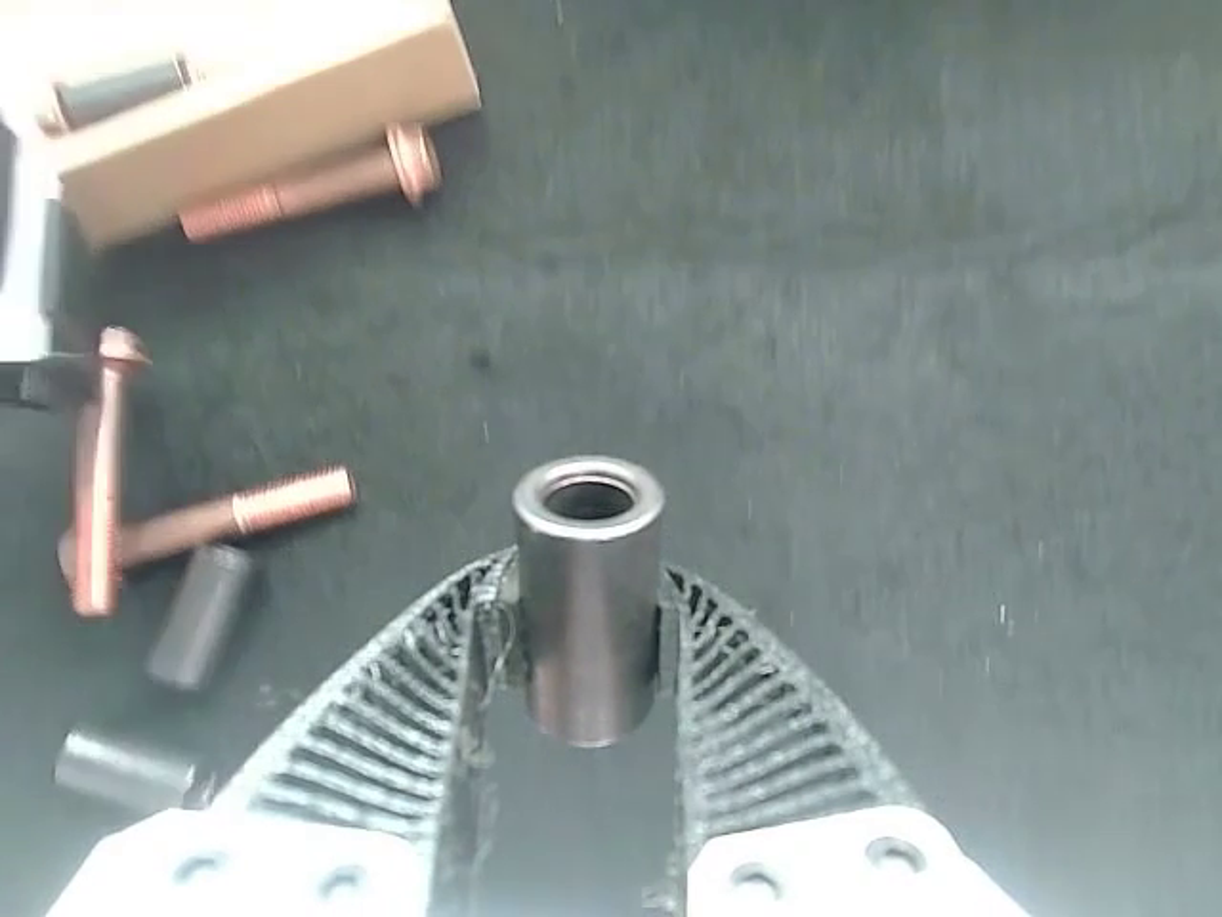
Question: Camera distance of the sleeve at x=589, y=633? Reply in plain English.
Answer: I'd say 4.5 inches.

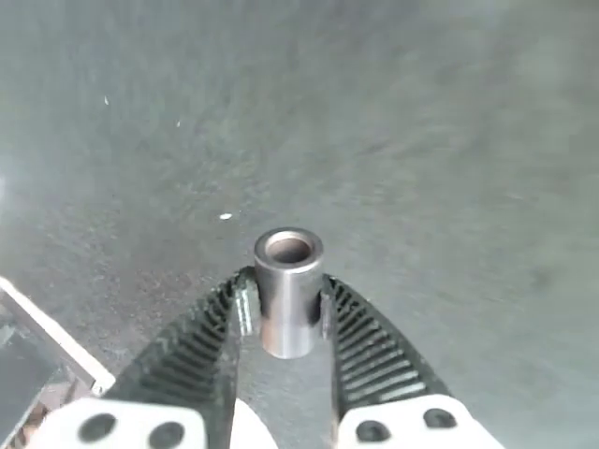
Question: Camera distance of the dark sleeve at x=289, y=298? Reply in plain English.
Answer: I'd say 4.7 inches.

